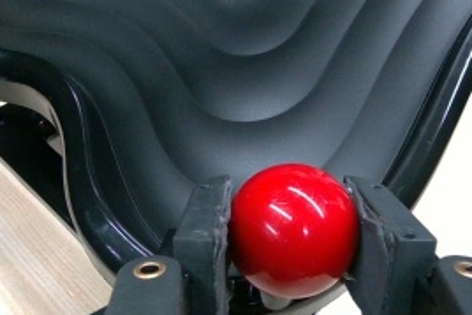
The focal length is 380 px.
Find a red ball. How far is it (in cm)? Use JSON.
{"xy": [293, 217], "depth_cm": 8.6}
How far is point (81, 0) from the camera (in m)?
0.184
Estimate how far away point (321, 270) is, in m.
0.086
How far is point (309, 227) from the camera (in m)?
0.086
